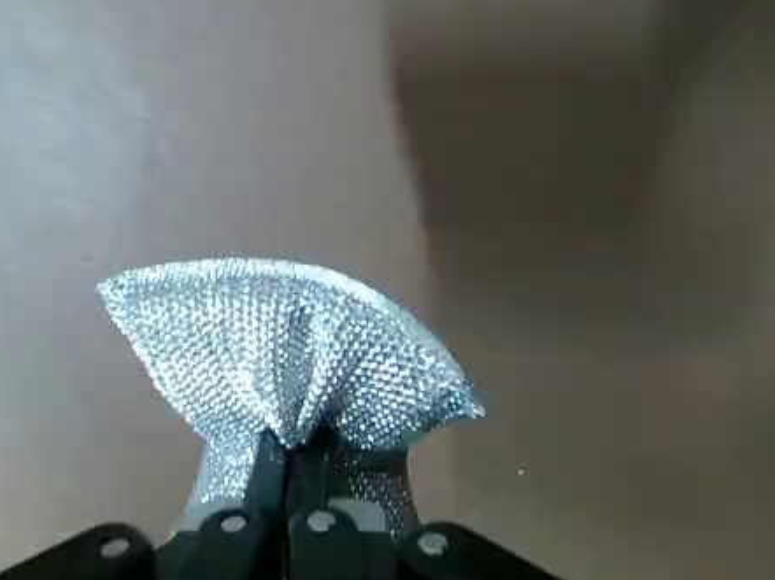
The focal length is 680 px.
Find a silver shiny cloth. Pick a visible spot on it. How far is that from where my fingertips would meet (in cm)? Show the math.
Where the fingertips would meet: pixel (298, 463), depth ~ 15.6 cm
Silver shiny cloth: pixel (253, 346), depth ~ 14.5 cm
Ahead = object depth - fingertip depth = 14.5 - 15.6 = -1.1 cm
Right of the fingertips ~ -0.9 cm
Down from the fingertips ~ -2.9 cm
Straight-line distance = sqrt(ahead**2 + right**2 + down**2) = sqrt((-1.1)**2 + (-0.9)**2 + (-2.9)**2) = 3.2 cm
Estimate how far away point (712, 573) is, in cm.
30.2
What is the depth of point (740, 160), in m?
0.188
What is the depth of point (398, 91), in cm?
19.5
